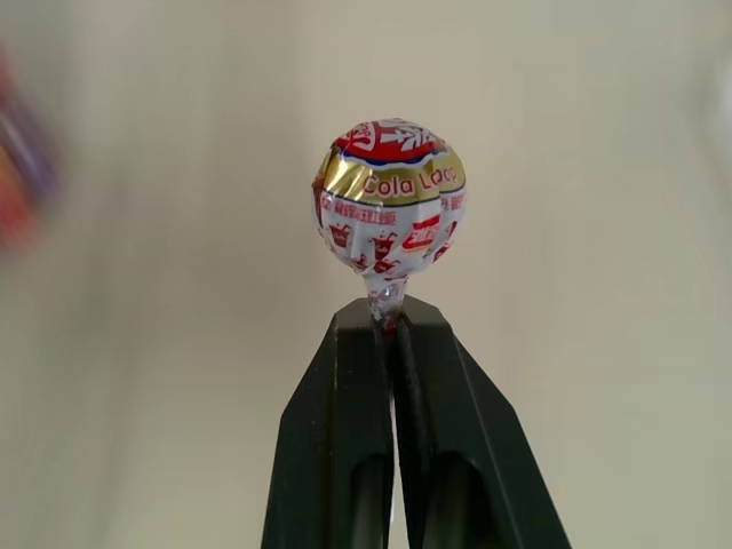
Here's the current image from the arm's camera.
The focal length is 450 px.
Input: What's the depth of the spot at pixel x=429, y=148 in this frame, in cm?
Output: 7.7 centimeters
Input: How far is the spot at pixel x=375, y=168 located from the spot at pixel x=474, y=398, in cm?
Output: 4.0 centimeters
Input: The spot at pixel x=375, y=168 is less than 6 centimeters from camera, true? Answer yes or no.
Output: no
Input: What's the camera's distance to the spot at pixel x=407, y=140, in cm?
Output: 7.7 centimeters
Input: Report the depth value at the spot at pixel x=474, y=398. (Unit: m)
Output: 0.065 meters
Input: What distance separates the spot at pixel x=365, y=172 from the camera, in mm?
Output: 75 millimeters
